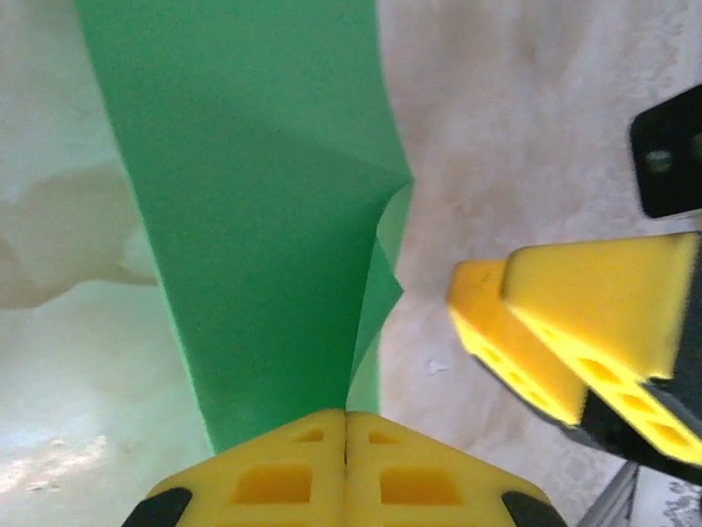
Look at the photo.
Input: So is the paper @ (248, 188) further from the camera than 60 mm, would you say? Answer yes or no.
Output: yes
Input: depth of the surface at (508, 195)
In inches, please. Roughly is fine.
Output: 10 in
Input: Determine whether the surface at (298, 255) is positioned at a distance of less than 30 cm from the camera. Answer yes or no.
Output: yes
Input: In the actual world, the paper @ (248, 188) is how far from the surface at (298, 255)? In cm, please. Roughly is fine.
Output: 3 cm
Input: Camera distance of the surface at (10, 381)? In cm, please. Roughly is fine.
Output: 10 cm
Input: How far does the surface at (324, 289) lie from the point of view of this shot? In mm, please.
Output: 158 mm
